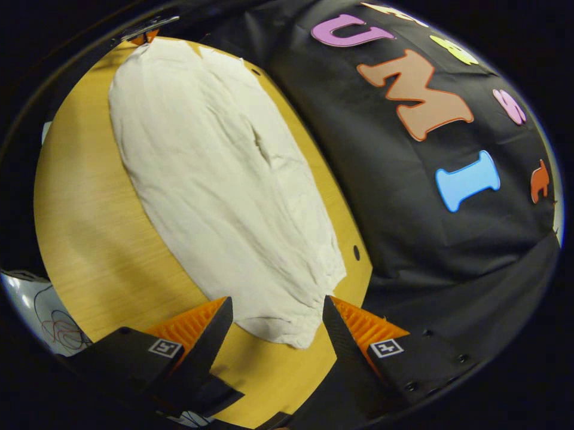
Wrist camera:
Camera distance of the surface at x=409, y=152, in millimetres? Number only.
557
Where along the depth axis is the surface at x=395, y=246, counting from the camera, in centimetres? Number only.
68.7
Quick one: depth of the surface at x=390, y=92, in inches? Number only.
19.9
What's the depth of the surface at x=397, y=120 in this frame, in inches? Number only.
21.3
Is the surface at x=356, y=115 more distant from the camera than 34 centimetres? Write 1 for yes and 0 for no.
1
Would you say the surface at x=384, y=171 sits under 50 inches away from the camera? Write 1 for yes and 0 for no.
1
